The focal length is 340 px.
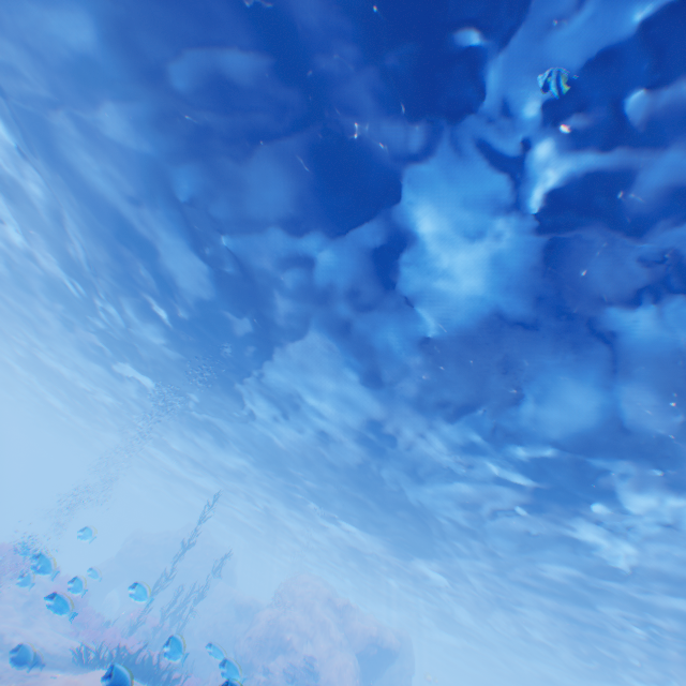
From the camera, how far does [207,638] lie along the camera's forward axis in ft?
83.7

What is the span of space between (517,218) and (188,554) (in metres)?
42.7

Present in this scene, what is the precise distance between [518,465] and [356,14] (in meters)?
13.3

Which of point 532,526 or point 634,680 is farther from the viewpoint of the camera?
point 634,680

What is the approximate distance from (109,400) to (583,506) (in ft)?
106

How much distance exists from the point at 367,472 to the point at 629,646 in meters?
18.3

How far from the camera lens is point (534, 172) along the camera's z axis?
623 cm

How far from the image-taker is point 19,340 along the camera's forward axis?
89.3 ft

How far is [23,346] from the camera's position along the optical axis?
28.1m

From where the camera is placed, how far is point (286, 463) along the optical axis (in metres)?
21.7

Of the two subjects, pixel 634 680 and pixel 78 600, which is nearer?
pixel 78 600

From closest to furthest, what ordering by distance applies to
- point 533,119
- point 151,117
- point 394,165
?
1. point 533,119
2. point 394,165
3. point 151,117

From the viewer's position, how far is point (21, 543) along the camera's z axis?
29.1 feet

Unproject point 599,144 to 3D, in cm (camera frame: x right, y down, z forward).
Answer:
(421, -326, 562)

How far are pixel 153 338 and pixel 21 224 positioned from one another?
700 cm

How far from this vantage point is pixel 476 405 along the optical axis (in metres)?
11.0

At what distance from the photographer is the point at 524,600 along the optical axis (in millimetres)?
21125

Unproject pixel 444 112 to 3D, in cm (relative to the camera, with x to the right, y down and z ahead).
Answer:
(182, -415, 617)

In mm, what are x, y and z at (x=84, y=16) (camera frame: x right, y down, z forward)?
(-5757, -7259, 7629)

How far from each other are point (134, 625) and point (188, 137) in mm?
23129

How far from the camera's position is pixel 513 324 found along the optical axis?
334 inches

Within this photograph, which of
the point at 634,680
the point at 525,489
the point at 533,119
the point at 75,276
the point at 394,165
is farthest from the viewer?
the point at 634,680

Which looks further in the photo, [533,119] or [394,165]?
[394,165]
